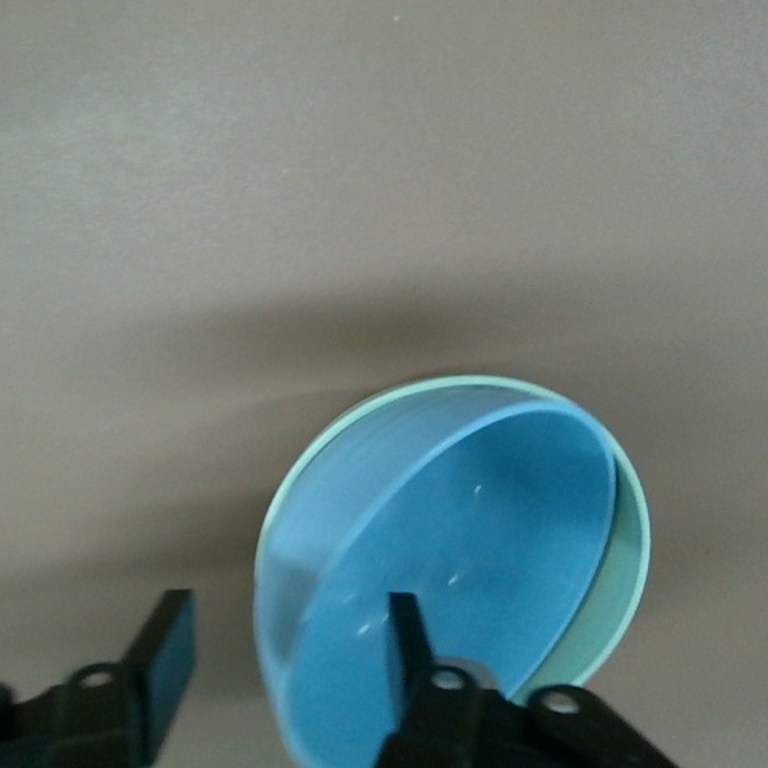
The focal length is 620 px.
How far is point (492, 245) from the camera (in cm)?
23.8
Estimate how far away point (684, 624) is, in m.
0.28
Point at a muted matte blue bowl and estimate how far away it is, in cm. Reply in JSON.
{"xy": [458, 583], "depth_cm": 25.9}
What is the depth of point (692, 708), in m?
0.30
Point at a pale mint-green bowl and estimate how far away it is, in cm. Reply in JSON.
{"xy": [632, 538], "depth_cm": 22.6}
